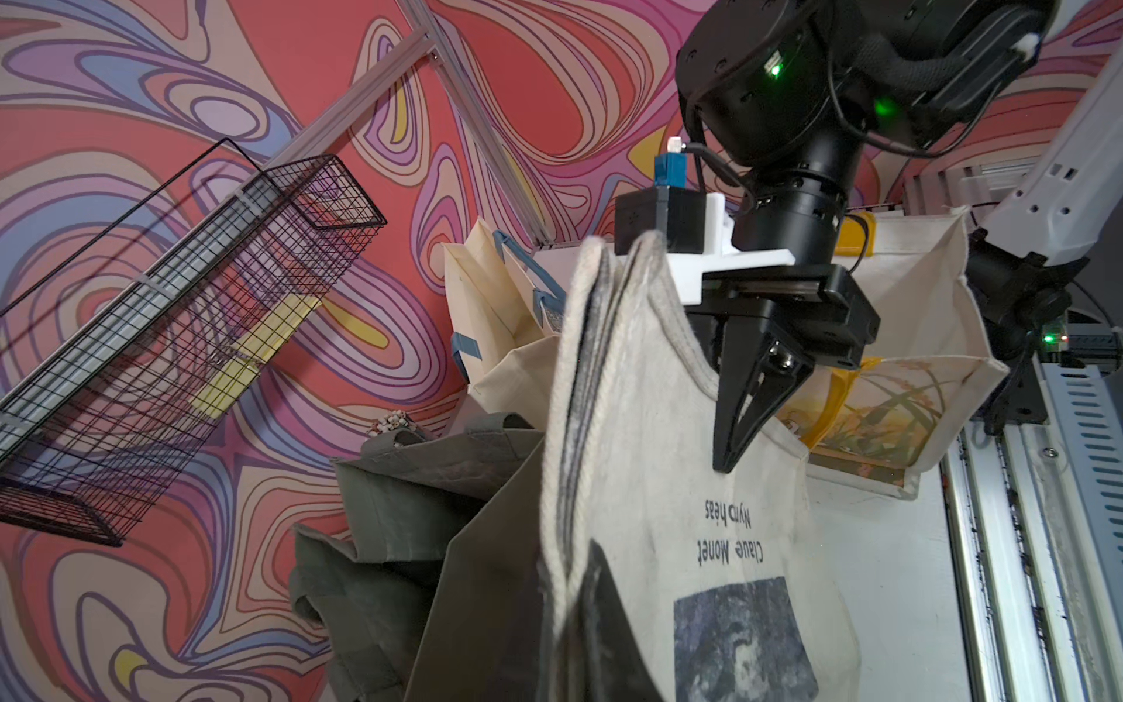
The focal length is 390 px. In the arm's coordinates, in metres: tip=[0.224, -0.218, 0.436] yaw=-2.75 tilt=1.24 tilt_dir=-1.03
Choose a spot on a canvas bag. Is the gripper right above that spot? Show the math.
Canvas bag: pixel (708, 542)
Spot straight below the gripper: (564, 567)
Gap right in the image ≈ 0.027 m
Gap up in the image ≈ 0.026 m
Image right, in the arm's axes = (cos(yaw), sin(yaw)) = (cos(-2.75), sin(-2.75)) = (-0.924, -0.382)
Image up, in the arm's axes = (-sin(yaw), cos(yaw)) = (0.382, -0.924)
Move = gap right × image right + gap up × image up = 0.027 × (-0.924, -0.382) + 0.026 × (0.382, -0.924) = (-0.015, -0.034) m
Target = tip + move = (0.224, -0.218) + (-0.015, -0.034) = (0.209, -0.252) m
Distance to move = √((-0.015)² + (-0.034)²) = 0.037 m
Lined up (within 0.02 m)? 0.037 ≥ 0.02, so no
